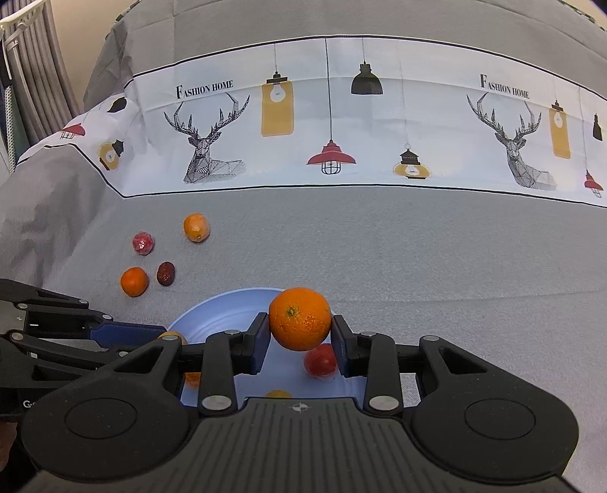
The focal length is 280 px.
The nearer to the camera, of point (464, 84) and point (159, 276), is point (159, 276).
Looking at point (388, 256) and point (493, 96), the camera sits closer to point (388, 256).
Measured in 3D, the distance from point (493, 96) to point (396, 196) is 0.325 m.
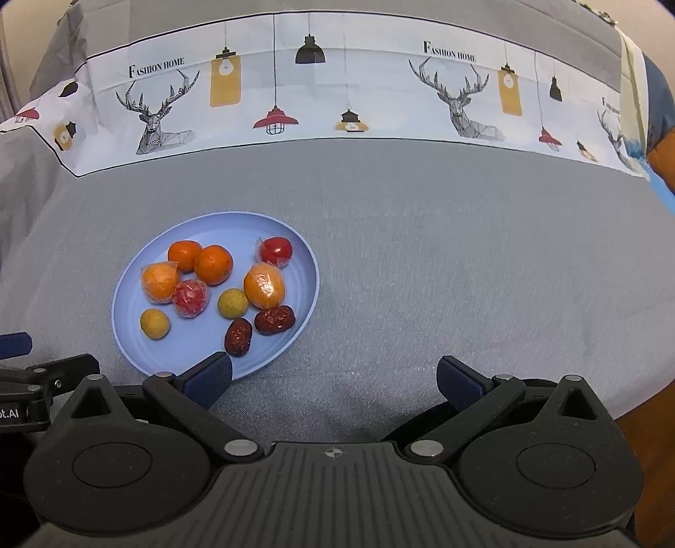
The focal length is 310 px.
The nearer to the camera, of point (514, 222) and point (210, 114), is point (514, 222).
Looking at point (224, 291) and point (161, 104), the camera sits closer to point (224, 291).
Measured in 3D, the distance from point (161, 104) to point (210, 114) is 0.120 m.
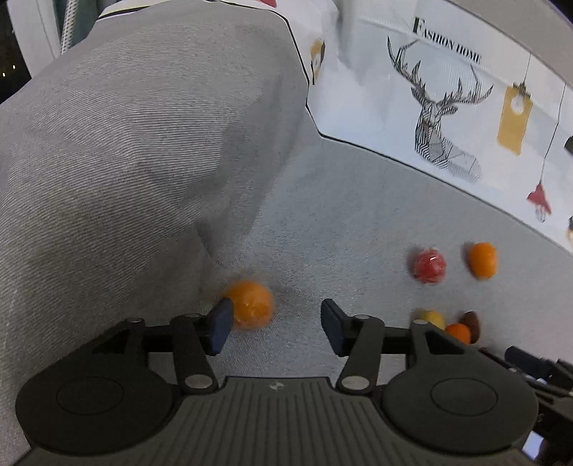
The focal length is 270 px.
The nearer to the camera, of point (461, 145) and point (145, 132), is point (145, 132).
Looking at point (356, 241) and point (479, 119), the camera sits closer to point (356, 241).
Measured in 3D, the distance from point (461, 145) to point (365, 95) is 0.169 m.
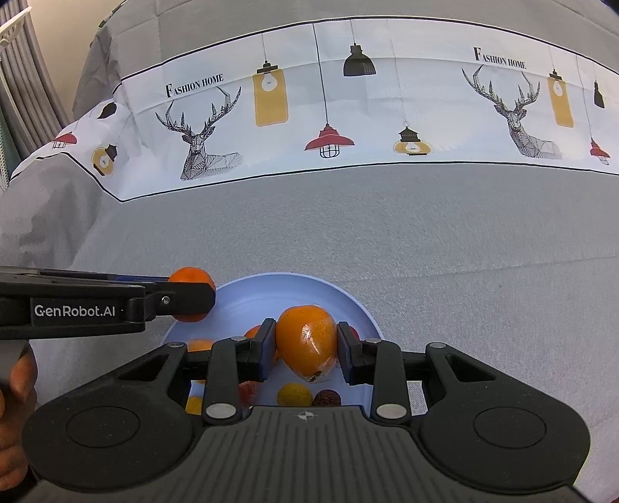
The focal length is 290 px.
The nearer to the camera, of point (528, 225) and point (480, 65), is point (528, 225).
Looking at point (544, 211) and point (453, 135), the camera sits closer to point (544, 211).
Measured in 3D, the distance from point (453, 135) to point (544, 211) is 0.207 m.
